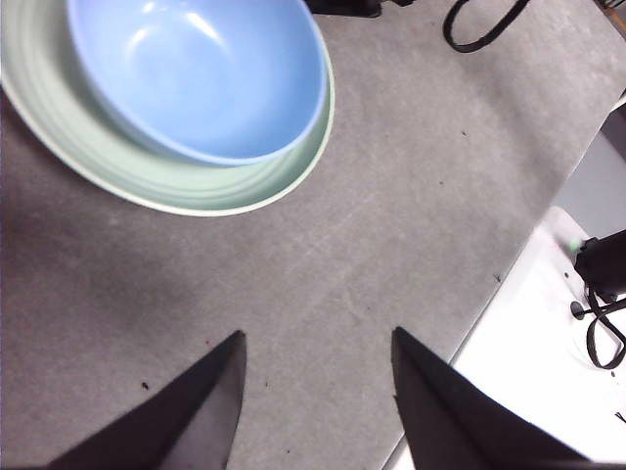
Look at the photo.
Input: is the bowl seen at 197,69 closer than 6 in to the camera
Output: Nope
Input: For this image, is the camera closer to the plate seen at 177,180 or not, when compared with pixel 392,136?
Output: Yep
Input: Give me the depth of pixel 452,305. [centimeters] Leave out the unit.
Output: 39.4
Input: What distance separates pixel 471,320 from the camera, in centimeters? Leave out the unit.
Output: 39.7
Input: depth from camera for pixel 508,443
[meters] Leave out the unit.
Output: 0.070
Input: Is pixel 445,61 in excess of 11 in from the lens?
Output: Yep
